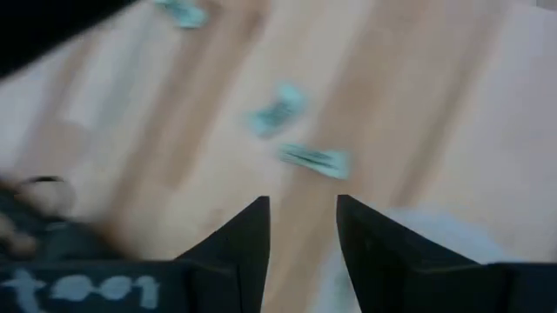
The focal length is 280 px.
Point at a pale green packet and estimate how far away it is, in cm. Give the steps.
Pixel: (327, 162)
Edge pixels: (279, 155), (349, 166)
Size in the image = sqrt((349 - 279)^2 + (166 - 155)^2) = 71 px
Physical size ≈ 6.5 cm
Distance from the camera = focal length * physical size / size in the image = 280 * 6.5 / 71 = 25.6 cm
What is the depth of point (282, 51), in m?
0.272
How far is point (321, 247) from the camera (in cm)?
25.2
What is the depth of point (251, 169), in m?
0.272
